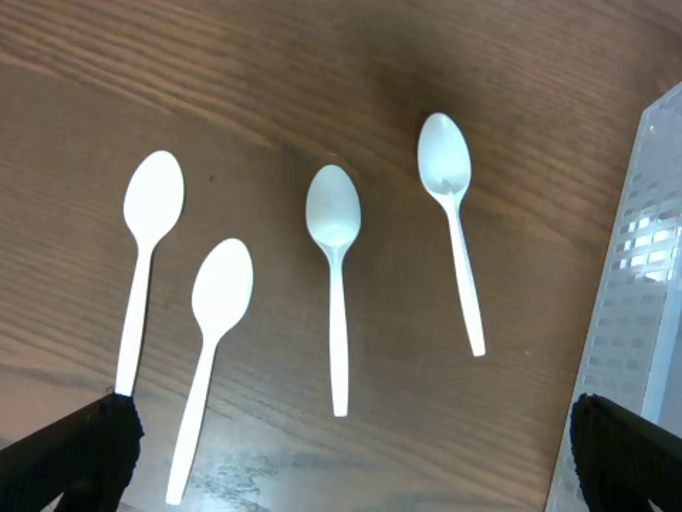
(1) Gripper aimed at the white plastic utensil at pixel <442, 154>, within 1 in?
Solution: no
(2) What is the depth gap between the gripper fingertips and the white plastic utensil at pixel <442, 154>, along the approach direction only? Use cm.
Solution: approx. 25.0 cm
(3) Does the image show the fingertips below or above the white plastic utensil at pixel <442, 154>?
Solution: below
